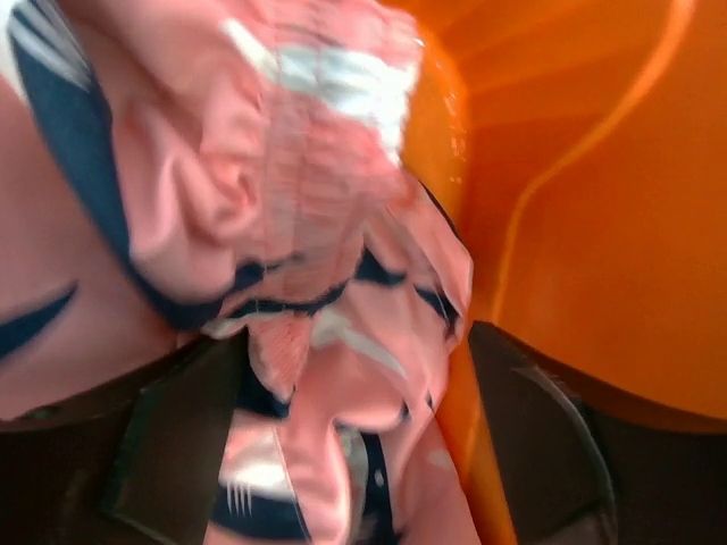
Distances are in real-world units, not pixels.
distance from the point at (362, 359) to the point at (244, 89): 9.6 centimeters
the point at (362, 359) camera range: 15.4 centimeters
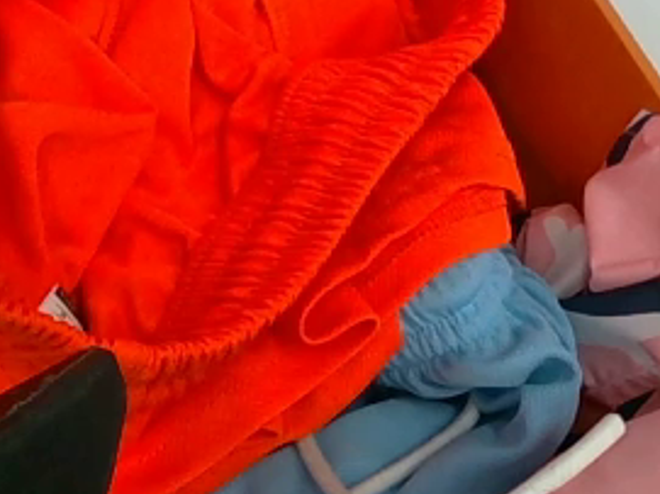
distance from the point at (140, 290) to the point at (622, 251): 14.4 centimeters
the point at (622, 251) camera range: 28.7 centimeters
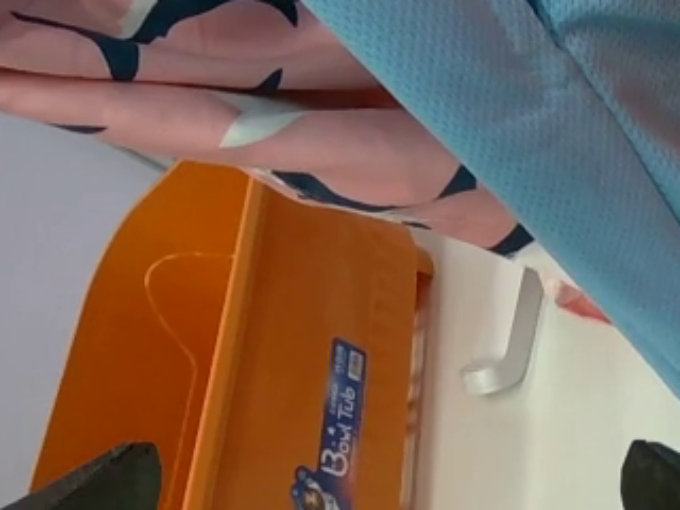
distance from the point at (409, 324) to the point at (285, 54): 30.0 centimeters
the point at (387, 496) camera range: 48.6 centimeters
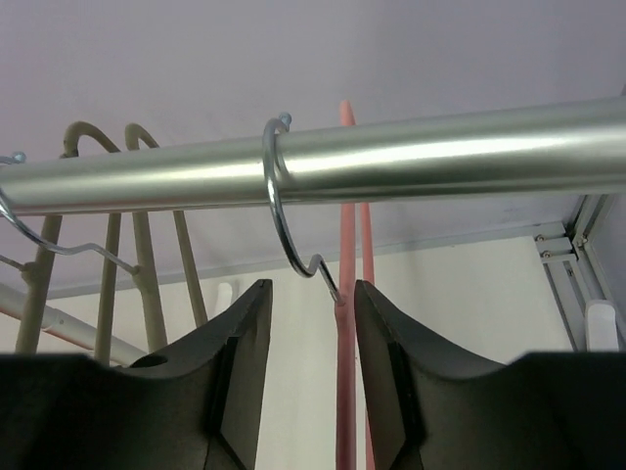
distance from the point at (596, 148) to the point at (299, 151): 6.3 centimeters
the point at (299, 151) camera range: 9.5 centimeters
